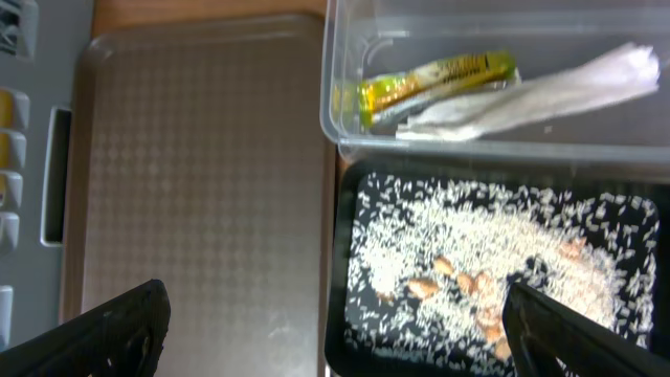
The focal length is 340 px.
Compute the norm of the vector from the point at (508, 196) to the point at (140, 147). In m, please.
0.374 m.

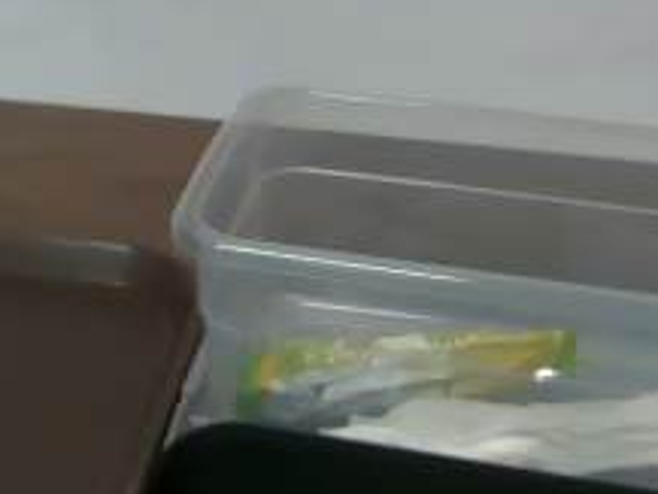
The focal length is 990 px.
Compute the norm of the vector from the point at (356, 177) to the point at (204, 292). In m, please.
0.121 m.

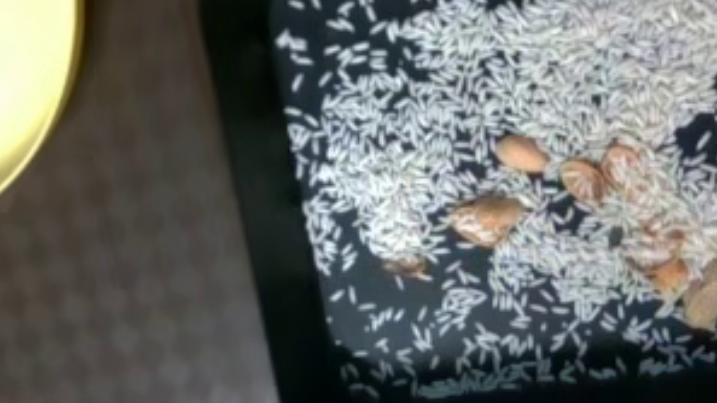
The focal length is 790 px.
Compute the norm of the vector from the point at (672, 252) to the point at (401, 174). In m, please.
0.101 m.

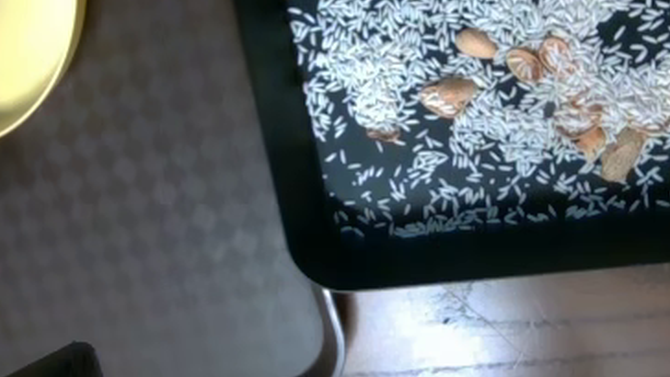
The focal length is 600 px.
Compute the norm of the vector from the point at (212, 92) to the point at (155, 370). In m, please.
0.172 m.

